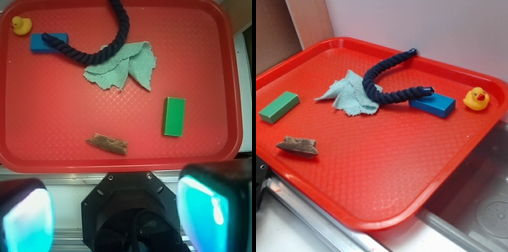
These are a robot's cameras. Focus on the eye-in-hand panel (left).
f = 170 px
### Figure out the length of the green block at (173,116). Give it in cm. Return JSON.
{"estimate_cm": 6.2}

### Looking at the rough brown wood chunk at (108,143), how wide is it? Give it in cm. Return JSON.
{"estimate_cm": 2.2}

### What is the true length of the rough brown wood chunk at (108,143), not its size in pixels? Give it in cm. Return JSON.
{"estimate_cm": 6.3}

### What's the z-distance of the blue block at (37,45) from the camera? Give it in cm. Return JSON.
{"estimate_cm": 27.7}

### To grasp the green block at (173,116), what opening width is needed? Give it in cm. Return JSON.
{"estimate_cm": 3.3}

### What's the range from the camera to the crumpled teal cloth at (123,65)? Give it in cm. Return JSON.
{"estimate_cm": 28.2}

